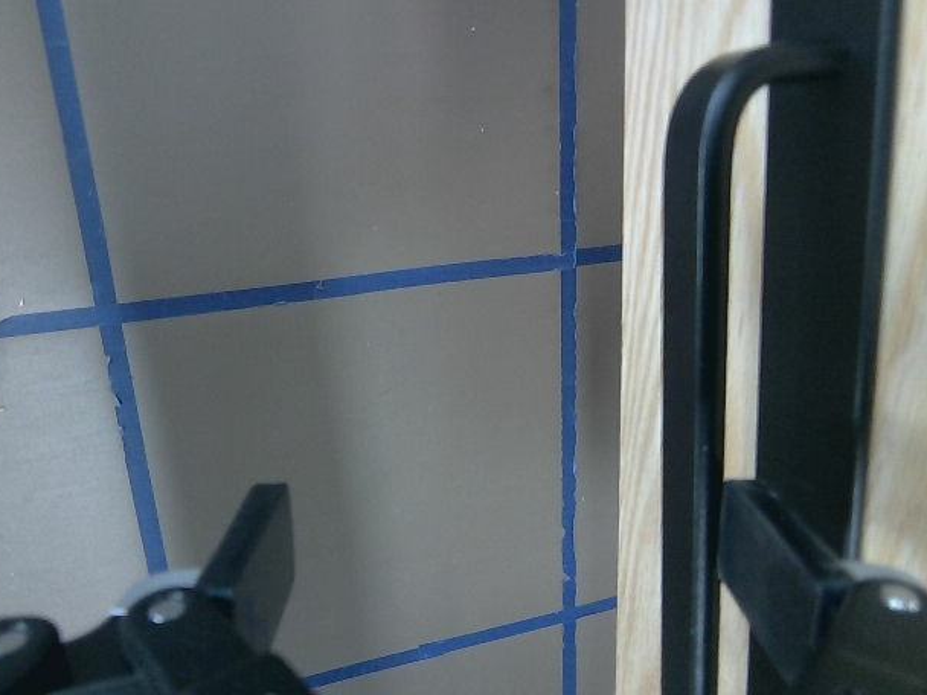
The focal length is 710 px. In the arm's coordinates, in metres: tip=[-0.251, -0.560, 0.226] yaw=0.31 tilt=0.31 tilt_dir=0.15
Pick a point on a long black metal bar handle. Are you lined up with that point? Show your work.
Long black metal bar handle: pixel (712, 99)
Going straight down, the gripper lands at: (354, 300)
Offset right in the image ≈ 0.031 m
Offset up in the image ≈ 0.084 m
Image right, in the arm's axes = (cos(yaw), sin(yaw)) = (cos(0.31), sin(0.31)) = (0.952, 0.305)
Image up, in the arm's axes = (-sin(yaw), cos(yaw)) = (-0.305, 0.952)
Move = offset right * image right + offset up * image up = 0.031 * (0.952, 0.305) + 0.084 * (-0.305, 0.952) = (0.004, 0.089) m
Goal = tip + move = (-0.251, -0.560) + (0.004, 0.089) = (-0.247, -0.471) m
Length of the move = sqrt(0.004^2 + 0.089^2) = 0.089 m
Lined up (within 0.02 m)? 0.089 >= 0.02, so no
